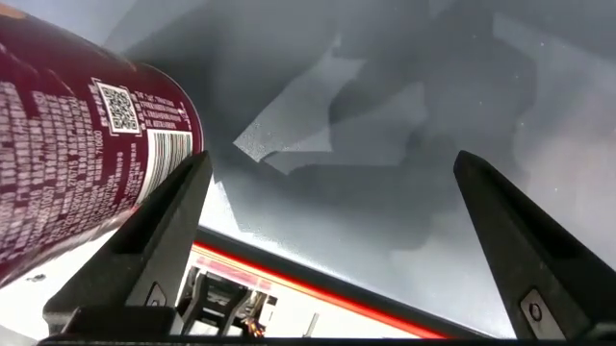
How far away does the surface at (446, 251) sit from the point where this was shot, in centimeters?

14.9 centimetres

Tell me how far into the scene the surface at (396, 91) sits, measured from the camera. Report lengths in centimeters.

14.1 centimetres

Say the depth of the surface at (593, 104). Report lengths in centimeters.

13.9 centimetres

